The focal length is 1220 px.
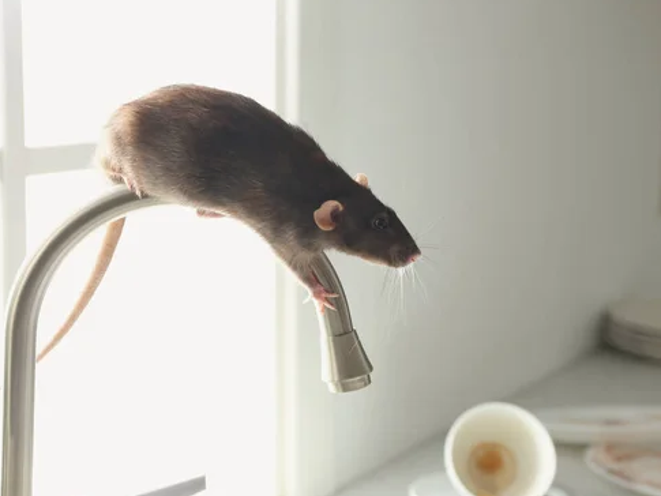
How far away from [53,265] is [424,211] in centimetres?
88

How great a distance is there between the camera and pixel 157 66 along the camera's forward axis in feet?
4.15

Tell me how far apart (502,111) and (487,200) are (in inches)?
5.4

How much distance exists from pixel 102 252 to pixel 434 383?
0.85 meters

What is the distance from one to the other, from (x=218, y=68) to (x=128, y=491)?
478 millimetres

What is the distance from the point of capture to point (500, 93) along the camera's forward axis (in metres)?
1.79

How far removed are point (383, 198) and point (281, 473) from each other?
36 cm

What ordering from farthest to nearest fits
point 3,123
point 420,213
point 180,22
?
point 420,213
point 180,22
point 3,123

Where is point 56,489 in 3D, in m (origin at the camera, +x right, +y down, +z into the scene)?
(-0.28, 0.25, 1.26)

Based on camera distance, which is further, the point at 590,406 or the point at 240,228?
the point at 590,406

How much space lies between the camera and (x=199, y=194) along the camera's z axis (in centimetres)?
80

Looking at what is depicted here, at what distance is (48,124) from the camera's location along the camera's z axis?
1183 millimetres

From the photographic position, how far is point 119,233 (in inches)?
36.9

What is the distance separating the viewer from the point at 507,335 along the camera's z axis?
1883 millimetres

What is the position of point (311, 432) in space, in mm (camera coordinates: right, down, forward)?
(-22, 216, 1421)

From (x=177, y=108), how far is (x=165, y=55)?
48 cm

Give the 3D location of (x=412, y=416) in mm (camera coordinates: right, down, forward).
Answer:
(110, 227, 1646)

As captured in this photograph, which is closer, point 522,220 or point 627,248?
point 522,220

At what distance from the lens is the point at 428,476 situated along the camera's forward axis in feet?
5.03

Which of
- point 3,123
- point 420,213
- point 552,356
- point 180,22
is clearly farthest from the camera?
point 552,356

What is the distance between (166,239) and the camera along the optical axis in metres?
1.33

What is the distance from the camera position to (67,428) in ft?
4.17
